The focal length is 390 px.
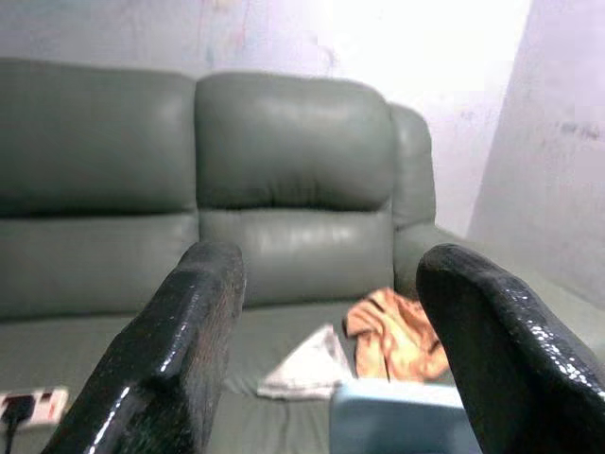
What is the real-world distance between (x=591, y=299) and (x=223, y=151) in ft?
3.475

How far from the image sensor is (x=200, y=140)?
0.910 metres

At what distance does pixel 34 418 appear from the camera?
588mm

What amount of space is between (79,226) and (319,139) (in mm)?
594

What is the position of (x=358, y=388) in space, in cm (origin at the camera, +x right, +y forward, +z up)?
(5.8, 42.5, -17.9)

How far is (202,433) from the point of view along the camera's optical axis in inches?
2.75

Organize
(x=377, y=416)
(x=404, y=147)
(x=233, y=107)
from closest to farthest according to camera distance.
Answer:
(x=377, y=416)
(x=233, y=107)
(x=404, y=147)

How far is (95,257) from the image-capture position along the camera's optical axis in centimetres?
86.0

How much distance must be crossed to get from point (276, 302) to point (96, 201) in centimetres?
47.7

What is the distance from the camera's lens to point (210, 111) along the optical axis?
0.911 metres

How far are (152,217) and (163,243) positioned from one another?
0.233 feet

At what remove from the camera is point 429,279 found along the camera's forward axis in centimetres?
9.9

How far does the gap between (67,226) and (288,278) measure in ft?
1.713

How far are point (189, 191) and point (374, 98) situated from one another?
1.833 ft

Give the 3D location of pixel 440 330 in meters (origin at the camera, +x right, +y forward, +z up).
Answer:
(0.033, 0.094, -0.025)

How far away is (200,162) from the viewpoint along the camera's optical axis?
36.03 inches

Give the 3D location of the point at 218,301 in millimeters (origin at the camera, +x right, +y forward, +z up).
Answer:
(-17, 73, -14)

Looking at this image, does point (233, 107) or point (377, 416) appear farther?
point (233, 107)

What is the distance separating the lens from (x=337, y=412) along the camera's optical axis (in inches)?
16.89

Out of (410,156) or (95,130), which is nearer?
(95,130)

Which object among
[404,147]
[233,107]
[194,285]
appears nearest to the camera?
[194,285]

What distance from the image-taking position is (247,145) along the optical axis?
0.906 m

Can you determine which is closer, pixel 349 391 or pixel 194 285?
pixel 194 285
